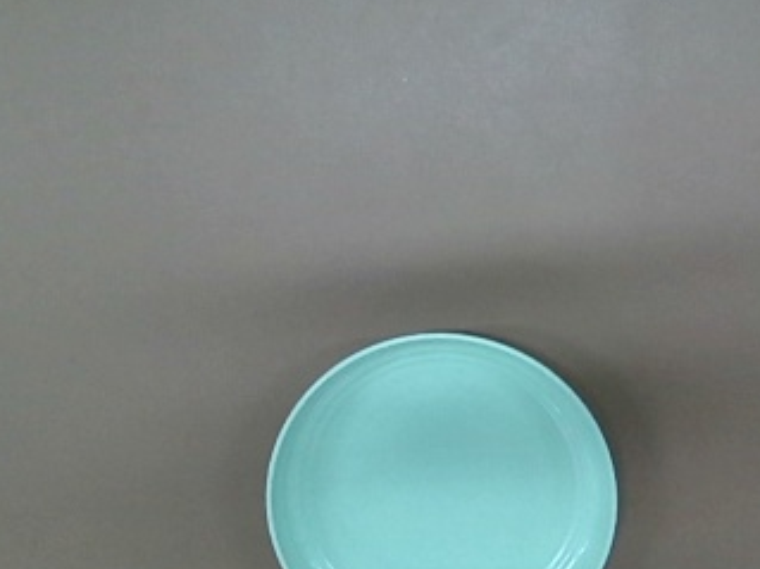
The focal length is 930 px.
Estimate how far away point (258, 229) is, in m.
0.529
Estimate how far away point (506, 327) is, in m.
0.535
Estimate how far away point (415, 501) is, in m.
0.543
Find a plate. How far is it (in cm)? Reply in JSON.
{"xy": [439, 477], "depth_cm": 54.1}
